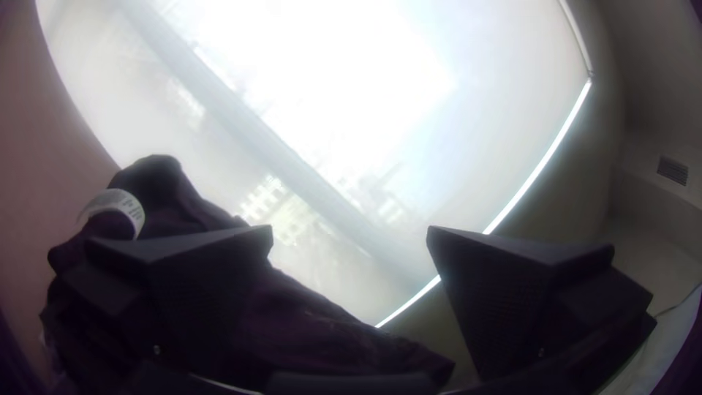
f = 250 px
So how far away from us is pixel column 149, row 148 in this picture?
16.5 inches
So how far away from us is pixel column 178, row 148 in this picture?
17.4 inches
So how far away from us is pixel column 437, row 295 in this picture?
25.8 inches
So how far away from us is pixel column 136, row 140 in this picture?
15.6 inches
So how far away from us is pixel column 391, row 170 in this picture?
22.0 inches
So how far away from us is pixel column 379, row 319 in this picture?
27.5 inches
